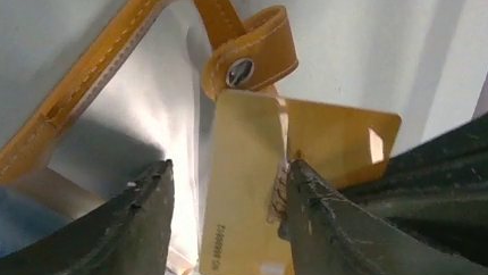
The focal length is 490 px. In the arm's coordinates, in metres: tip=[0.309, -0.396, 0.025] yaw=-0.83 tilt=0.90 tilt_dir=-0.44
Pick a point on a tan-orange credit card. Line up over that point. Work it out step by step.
Tan-orange credit card: at (270, 130)
Going straight down, the gripper lands at: (212, 164)
Offset right in the picture ~ 0.012 m
Offset up in the picture ~ 0.012 m
Picture right, in the arm's axes = (cos(yaw), sin(yaw)) = (cos(-0.83), sin(-0.83)) = (0.675, -0.738)
Picture up, in the arm's axes = (-sin(yaw), cos(yaw)) = (0.738, 0.675)
Move = offset right * picture right + offset up * picture up = 0.012 * (0.675, -0.738) + 0.012 * (0.738, 0.675) = (0.017, -0.001) m
Target = tip + move = (0.309, -0.396) + (0.017, -0.001) = (0.326, -0.397) m
Distance to move = sqrt(0.017**2 + (-0.001)**2) = 0.017 m
Lined up before moving (within 0.02 m)? 0.017 < 0.02, so yes
